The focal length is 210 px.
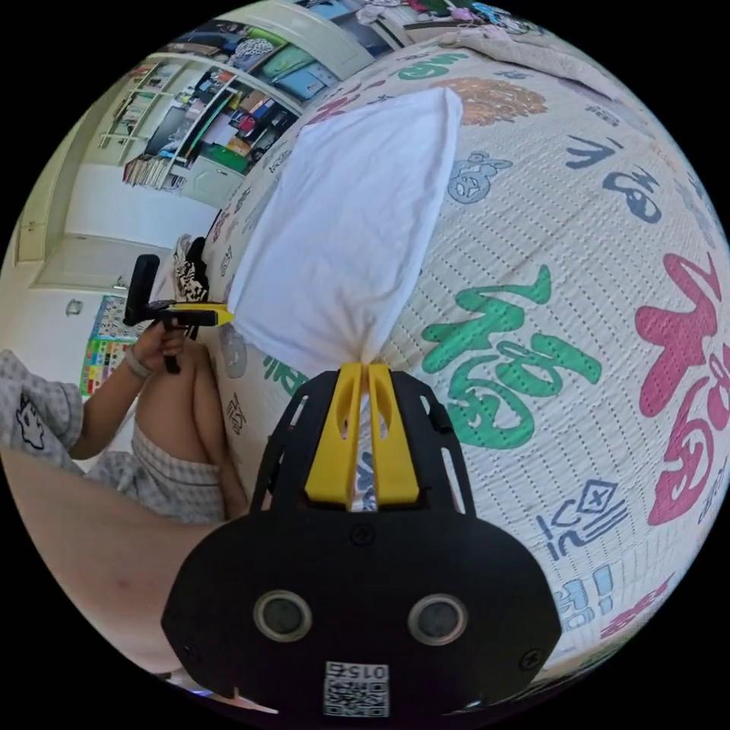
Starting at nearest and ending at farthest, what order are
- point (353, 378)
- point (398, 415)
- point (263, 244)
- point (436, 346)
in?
point (398, 415) → point (353, 378) → point (436, 346) → point (263, 244)

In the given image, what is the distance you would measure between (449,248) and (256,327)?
8.66 inches

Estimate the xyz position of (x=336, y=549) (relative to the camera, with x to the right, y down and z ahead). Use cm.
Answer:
(-0.6, 4.3, 4.1)

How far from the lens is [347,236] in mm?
165

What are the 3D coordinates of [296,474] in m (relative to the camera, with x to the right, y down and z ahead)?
(-0.022, 0.034, 0.063)

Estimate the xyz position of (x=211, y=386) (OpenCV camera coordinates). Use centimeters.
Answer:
(-29.8, 3.3, 35.8)

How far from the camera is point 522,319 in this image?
9.7 centimetres

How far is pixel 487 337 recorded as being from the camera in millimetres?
109

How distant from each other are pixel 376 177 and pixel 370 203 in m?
0.031

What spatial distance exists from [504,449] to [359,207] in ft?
0.706

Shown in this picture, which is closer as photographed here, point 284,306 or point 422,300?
point 422,300

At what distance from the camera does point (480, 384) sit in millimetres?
113

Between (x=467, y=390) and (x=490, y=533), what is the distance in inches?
3.41

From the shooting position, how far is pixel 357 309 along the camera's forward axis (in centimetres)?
16.0

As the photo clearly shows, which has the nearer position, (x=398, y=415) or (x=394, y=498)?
(x=394, y=498)

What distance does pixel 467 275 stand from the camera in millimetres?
115

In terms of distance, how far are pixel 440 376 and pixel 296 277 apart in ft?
0.552

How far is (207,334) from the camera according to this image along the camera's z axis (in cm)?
38.5

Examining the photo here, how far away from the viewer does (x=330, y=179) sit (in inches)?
7.09

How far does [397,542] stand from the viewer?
0.139ft

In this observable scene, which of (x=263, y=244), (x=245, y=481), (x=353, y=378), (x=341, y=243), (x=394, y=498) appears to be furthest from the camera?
(x=245, y=481)

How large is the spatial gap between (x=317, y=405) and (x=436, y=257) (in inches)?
4.62
